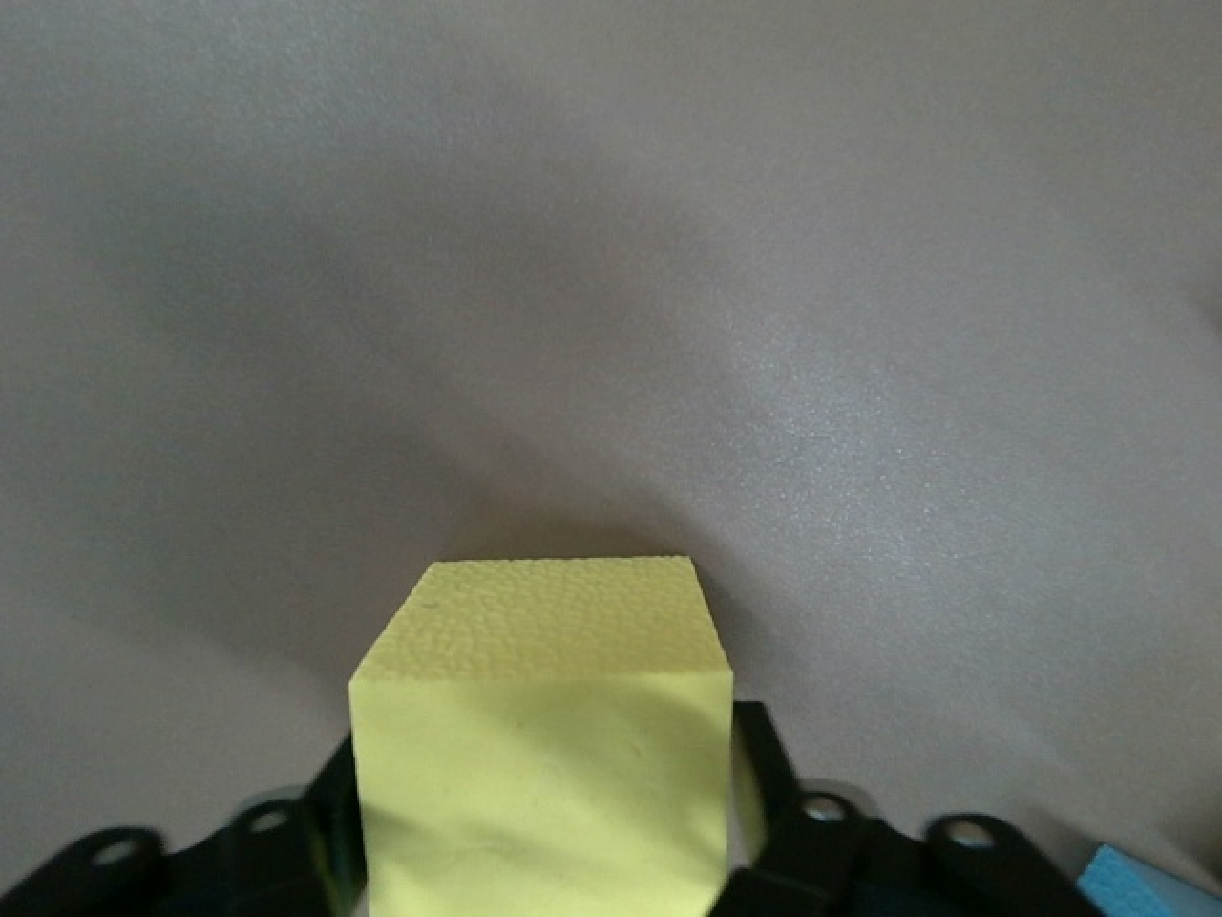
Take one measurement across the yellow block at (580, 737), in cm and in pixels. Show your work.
Real size ≈ 5.8 cm
Endpoints: (354, 737), (728, 737)
Apparent size = 728 - 354 = 374 px
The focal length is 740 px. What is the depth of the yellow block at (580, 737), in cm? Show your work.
Distance from the camera = focal length * real size / apparent size = 740 * 5.8 / 374 = 11.5 cm
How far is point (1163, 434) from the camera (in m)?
0.168
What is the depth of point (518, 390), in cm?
16.5
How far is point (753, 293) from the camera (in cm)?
16.2
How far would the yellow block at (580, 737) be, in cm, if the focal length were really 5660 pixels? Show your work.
Distance from the camera = focal length * real size / apparent size = 5660 * 5.8 / 374 = 87.8 cm
